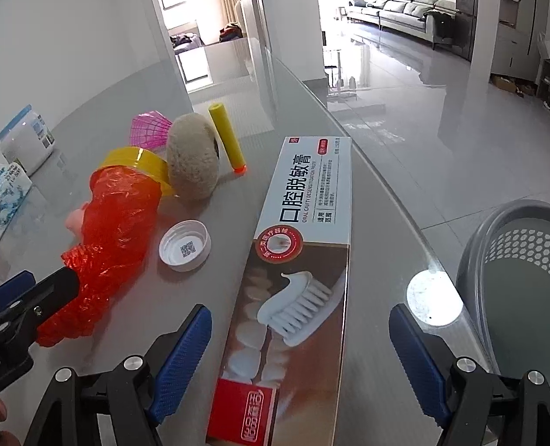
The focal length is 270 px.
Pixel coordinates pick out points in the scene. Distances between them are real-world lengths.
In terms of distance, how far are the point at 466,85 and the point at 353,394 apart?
3179mm

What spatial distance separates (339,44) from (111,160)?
13.634 feet

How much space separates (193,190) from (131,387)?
0.542 feet

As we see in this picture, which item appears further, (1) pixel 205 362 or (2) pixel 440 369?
(1) pixel 205 362

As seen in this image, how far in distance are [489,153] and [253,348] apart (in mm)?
1920

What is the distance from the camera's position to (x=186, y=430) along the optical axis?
0.378 ft

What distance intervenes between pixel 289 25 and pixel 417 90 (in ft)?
4.11

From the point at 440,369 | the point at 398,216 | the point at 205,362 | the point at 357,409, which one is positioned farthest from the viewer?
the point at 398,216

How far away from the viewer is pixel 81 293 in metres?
0.14

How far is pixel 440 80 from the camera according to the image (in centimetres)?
214.8

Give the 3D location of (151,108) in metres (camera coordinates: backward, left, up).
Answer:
(-0.453, 0.243, 0.225)

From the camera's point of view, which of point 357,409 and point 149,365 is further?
point 357,409

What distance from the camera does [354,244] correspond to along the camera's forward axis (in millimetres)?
178

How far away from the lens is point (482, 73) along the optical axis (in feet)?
7.11

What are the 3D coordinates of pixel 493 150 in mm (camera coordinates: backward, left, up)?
(-1325, -1452, 534)

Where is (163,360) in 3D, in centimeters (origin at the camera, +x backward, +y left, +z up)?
(-7.4, 3.7, -4.3)

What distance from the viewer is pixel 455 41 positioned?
266.9 centimetres

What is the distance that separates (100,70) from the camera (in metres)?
1.40

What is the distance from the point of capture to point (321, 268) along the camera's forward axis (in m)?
0.13

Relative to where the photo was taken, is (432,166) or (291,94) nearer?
(291,94)

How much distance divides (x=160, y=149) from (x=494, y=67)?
364.3 cm

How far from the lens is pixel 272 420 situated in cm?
8.6

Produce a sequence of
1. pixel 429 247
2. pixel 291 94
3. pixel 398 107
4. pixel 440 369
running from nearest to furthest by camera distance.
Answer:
pixel 440 369 → pixel 429 247 → pixel 291 94 → pixel 398 107
